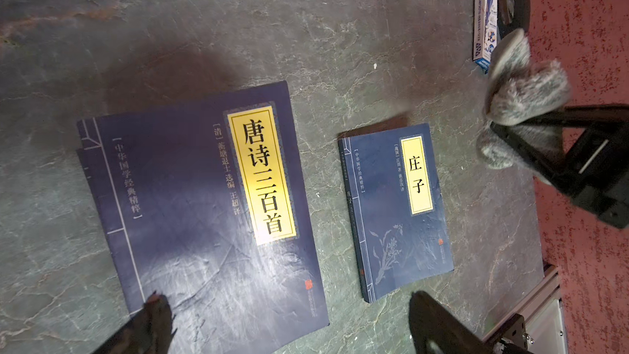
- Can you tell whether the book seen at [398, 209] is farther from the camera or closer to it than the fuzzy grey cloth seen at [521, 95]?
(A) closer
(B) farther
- B
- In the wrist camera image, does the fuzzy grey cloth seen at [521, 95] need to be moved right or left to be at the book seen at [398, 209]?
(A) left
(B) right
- A
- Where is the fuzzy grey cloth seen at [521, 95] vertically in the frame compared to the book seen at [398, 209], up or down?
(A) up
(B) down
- A
